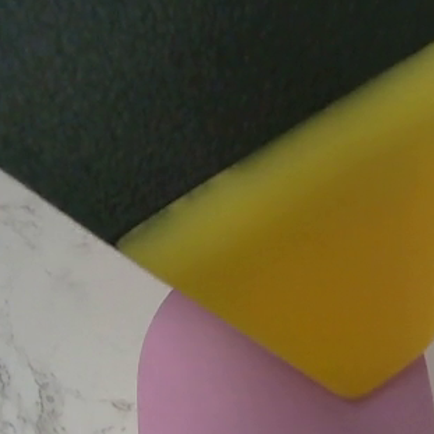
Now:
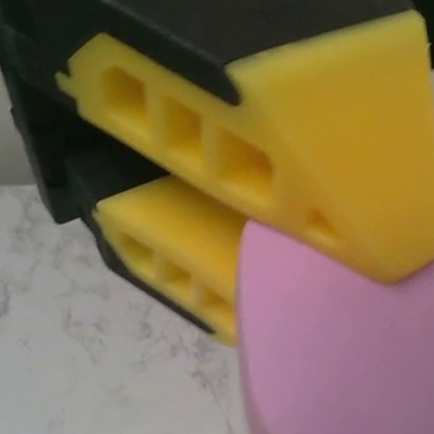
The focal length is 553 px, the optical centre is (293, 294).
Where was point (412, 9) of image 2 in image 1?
moved
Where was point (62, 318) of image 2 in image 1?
out of view
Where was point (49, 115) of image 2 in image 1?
moved
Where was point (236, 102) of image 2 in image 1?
moved
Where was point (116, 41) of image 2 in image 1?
moved
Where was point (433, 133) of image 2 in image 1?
moved
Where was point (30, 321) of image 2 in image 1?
out of view
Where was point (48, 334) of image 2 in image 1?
out of view
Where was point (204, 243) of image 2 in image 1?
moved
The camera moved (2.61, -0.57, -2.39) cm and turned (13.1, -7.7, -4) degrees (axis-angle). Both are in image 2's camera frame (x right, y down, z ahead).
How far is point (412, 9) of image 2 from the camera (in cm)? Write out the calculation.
Match in image 1: it moved, so can't triangulate
Depth by eye ≈ 7.9 cm
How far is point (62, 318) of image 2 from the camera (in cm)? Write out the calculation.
Match in image 1: out of view, so can't triangulate
Depth by eye ≈ 49.9 cm
